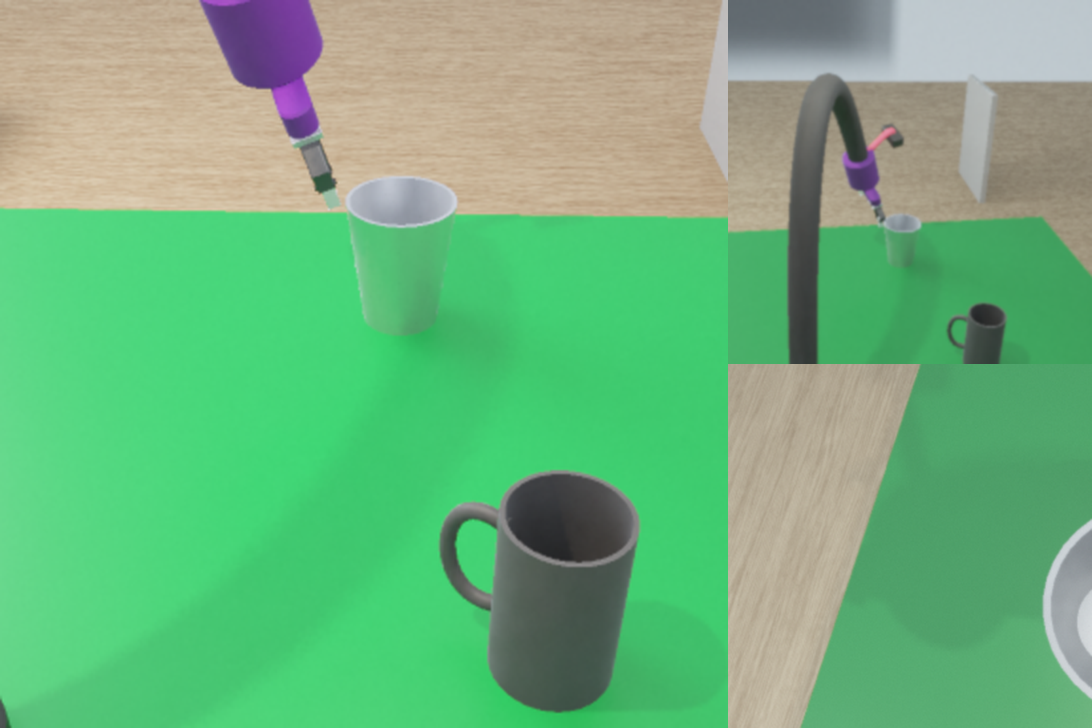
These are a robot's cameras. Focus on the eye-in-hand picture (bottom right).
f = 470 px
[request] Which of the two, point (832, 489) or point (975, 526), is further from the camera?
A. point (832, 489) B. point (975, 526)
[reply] A. point (832, 489)
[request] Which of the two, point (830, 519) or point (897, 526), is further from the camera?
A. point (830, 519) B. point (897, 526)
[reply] A. point (830, 519)
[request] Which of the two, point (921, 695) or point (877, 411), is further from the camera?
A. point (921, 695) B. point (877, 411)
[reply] B. point (877, 411)
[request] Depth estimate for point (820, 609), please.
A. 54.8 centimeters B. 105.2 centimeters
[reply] B. 105.2 centimeters
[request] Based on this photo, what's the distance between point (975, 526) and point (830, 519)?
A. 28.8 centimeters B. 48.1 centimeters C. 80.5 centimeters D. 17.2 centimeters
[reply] C. 80.5 centimeters
